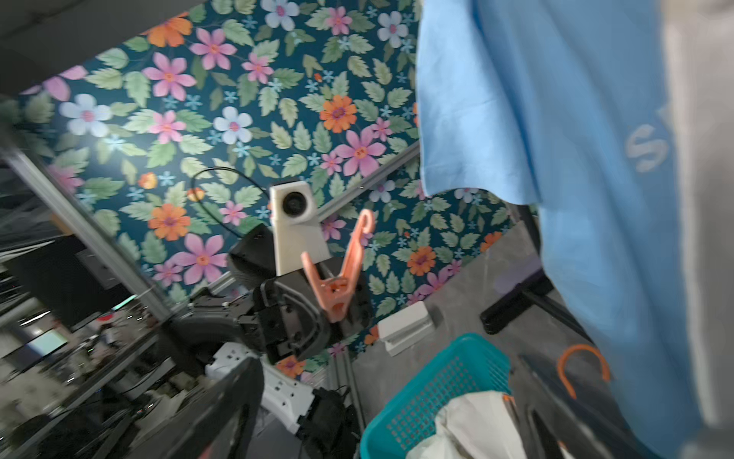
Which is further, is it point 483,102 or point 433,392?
point 433,392

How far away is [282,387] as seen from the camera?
482mm

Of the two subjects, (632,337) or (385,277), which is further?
(385,277)

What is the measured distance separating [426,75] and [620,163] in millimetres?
172

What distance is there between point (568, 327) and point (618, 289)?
12.76 inches

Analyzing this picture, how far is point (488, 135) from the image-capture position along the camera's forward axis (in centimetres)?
20.5

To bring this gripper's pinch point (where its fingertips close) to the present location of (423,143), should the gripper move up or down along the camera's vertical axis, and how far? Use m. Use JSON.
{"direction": "up", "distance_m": 0.119}

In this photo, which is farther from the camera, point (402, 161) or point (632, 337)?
point (402, 161)

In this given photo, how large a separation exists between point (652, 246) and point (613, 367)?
0.137m

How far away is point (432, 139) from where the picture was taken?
23.3 cm

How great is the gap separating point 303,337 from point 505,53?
256 millimetres

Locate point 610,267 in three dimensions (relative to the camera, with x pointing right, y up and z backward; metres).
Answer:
(0.211, -0.037, -0.234)

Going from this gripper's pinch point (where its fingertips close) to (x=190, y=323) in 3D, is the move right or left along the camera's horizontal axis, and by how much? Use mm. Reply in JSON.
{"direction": "left", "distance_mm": 305}

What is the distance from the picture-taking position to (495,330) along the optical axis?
0.577 meters

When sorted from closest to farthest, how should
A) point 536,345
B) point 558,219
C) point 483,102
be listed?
point 483,102, point 558,219, point 536,345

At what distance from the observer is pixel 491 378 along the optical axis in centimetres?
46.4

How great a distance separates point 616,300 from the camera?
246 mm

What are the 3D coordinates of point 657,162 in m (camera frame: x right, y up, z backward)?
(0.222, 0.046, -0.205)

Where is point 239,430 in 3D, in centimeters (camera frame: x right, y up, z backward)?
(-4.8, -6.7, -8.9)

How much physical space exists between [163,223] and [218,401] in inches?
29.91

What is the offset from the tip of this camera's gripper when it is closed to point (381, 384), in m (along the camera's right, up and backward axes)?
(0.006, -0.322, -0.544)

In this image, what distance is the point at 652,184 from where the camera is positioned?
0.210 m

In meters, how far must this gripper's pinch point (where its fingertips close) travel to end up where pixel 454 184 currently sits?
0.187

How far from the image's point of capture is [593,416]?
6.5cm

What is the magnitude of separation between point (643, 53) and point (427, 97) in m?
0.156

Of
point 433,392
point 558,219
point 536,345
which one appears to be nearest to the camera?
point 558,219

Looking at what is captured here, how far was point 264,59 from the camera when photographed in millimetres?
662
